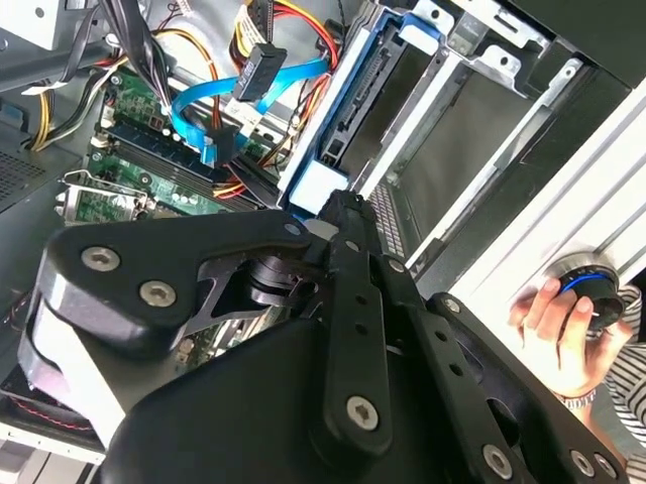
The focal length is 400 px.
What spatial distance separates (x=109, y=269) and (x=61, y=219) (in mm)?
359

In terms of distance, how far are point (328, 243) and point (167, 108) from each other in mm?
186

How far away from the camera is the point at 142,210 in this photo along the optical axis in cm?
36.8

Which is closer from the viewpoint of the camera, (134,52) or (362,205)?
(362,205)

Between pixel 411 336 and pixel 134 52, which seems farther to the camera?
pixel 134 52

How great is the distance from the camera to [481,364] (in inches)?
4.15

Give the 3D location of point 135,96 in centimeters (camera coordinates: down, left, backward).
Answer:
(-11.6, 14.9, -32.0)

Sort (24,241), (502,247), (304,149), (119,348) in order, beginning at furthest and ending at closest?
1. (502,247)
2. (24,241)
3. (304,149)
4. (119,348)

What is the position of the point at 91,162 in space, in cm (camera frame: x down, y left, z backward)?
(-6.8, 20.1, -34.8)

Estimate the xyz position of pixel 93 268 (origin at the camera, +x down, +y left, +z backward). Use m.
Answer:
(0.005, 0.039, -0.068)

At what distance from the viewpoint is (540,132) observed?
170mm

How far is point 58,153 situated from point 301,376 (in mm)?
369

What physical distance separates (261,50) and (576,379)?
1.440 ft

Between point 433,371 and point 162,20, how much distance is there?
0.322 m

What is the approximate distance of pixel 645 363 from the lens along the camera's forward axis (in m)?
0.605

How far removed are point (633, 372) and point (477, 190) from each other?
63.5 centimetres

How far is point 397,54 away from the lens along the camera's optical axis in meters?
0.174

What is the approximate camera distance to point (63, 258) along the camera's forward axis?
0.067 m

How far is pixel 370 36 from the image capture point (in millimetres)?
175

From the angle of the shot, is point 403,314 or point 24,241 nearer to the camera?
point 403,314

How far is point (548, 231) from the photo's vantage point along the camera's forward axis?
39.4 cm

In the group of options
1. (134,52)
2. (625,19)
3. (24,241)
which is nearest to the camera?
(625,19)

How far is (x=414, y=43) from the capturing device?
0.535 feet
